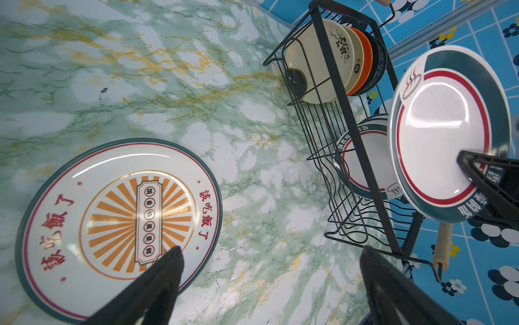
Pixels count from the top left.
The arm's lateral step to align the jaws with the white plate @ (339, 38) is 14cm right.
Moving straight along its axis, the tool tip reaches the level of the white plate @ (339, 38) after 35cm.
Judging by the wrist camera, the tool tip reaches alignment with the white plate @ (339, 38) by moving up.
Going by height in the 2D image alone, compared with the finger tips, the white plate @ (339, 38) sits higher.
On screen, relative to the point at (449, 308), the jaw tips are higher.
